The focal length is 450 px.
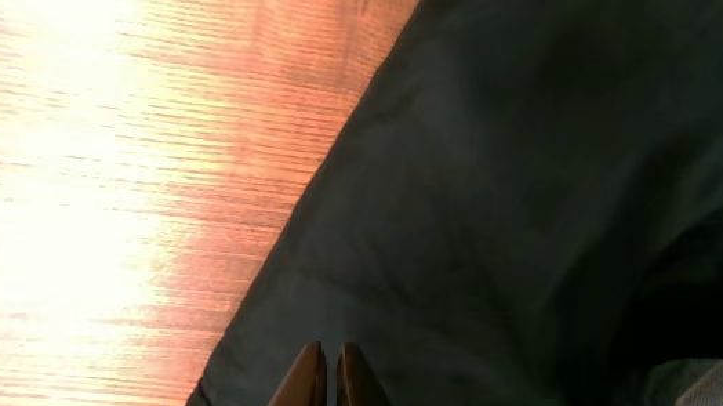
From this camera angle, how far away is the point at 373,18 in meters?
0.178

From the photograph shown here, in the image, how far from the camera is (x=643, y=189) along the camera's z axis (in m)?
0.228

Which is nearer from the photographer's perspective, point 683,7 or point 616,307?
point 683,7

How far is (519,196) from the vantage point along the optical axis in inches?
8.60

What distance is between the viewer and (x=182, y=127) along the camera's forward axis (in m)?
0.184

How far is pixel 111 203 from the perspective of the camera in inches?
7.58

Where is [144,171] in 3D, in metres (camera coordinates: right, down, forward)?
(-0.094, -0.013, 0.189)

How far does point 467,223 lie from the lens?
0.723 feet

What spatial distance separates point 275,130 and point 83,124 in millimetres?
79

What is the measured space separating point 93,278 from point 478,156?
19.0cm

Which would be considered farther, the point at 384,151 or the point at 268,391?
the point at 268,391

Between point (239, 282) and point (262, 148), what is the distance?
7.1cm

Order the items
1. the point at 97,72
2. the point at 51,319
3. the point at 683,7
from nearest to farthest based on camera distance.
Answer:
the point at 97,72
the point at 683,7
the point at 51,319

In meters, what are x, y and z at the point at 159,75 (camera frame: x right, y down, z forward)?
(-0.081, -0.051, 0.174)

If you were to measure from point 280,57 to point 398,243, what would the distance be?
10.2 cm

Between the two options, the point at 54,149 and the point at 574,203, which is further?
the point at 574,203

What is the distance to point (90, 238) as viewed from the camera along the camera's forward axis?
0.650ft

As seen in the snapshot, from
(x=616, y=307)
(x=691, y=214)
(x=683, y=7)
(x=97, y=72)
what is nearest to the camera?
(x=97, y=72)

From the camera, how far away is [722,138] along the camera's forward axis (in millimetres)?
221

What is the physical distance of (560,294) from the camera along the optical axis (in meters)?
0.248

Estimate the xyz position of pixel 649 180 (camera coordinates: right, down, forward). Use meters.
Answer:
(0.141, -0.011, 0.226)

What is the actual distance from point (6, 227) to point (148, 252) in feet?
0.203

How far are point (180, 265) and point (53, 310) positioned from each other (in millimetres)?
69
